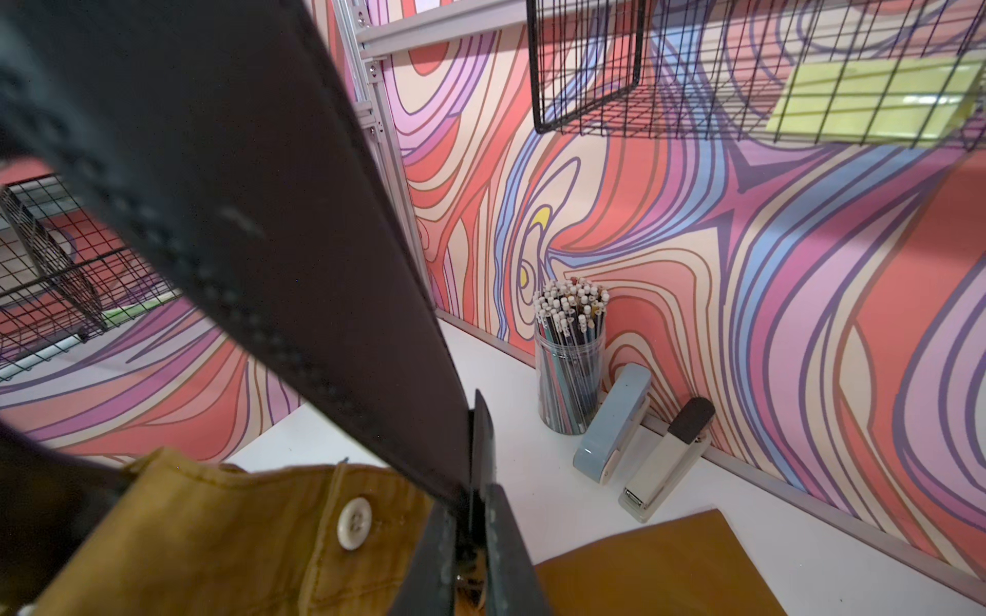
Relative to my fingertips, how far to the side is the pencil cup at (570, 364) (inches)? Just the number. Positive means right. 4.3
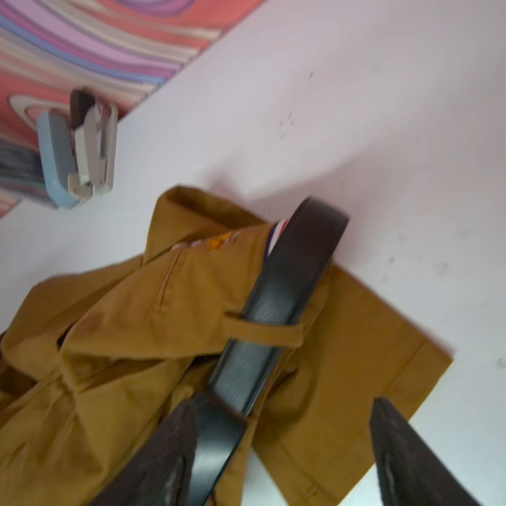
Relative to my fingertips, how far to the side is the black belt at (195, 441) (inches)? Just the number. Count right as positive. -1.0
